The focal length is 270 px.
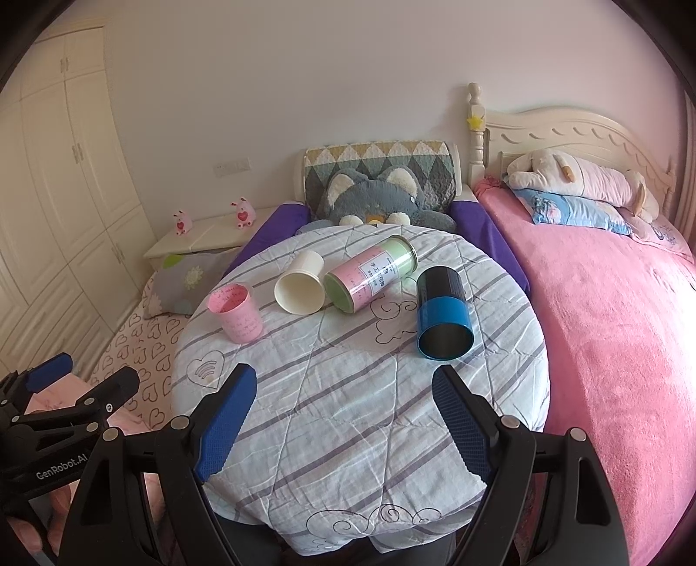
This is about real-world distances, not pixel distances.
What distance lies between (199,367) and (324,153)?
3.576 feet

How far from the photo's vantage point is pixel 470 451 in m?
0.071

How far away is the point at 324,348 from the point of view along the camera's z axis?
1.120 feet

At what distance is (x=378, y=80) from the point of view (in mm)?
925

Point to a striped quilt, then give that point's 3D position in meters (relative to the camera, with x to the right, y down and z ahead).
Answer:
(348, 392), at (0.006, 0.104, 0.286)

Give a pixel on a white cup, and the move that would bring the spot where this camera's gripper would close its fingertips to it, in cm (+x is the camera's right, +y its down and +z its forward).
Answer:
(300, 285), offset (-6.3, -5.5, 24.9)

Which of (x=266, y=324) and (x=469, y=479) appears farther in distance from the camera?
(x=266, y=324)

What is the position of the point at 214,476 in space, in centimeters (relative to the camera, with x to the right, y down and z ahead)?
(-14.3, 19.7, 22.4)

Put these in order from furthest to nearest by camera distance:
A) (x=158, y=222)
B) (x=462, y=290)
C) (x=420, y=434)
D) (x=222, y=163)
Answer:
(x=158, y=222)
(x=222, y=163)
(x=462, y=290)
(x=420, y=434)

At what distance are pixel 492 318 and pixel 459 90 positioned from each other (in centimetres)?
116.7

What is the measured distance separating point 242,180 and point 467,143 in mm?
1230

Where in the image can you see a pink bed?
(609, 327)

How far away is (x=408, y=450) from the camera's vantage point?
0.221 meters

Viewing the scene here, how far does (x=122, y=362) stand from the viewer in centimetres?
94.0

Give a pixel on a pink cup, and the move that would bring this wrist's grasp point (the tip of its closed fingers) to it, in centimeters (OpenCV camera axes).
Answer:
(237, 311), offset (-13.7, -2.0, 19.6)

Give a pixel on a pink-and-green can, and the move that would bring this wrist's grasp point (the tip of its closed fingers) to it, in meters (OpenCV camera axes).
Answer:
(372, 272), offset (0.037, -0.072, 0.229)

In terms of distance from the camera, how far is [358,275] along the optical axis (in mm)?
351

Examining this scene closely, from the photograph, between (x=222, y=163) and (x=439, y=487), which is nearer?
(x=439, y=487)

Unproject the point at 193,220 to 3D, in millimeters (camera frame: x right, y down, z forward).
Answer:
(-1034, -538, 1592)

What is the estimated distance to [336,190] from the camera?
3.408 ft

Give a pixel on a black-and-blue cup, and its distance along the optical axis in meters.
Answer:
(441, 313), 0.274 meters

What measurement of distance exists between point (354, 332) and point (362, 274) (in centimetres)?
7.8

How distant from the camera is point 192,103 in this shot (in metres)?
1.068
